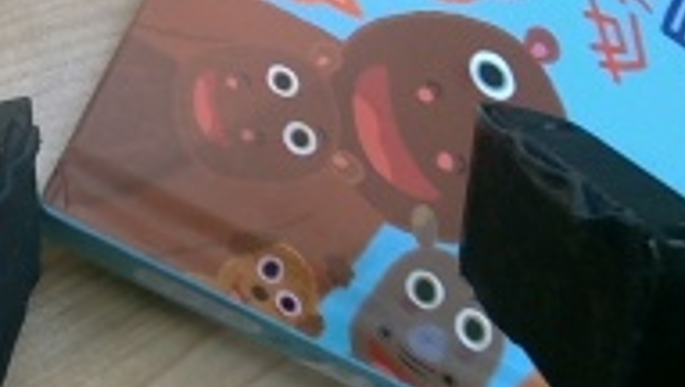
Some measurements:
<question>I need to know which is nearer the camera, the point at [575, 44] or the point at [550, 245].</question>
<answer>The point at [550, 245].</answer>
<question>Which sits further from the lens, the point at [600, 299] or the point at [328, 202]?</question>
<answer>The point at [328, 202].</answer>
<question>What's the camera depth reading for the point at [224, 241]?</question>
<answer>11.0cm.</answer>
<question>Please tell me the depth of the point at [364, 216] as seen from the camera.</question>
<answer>12.5cm.</answer>
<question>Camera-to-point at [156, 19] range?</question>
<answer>12.0cm.</answer>
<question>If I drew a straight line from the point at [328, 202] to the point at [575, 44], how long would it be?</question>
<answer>7.3cm.</answer>
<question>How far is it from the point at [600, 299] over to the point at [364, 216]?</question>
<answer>5.0cm.</answer>
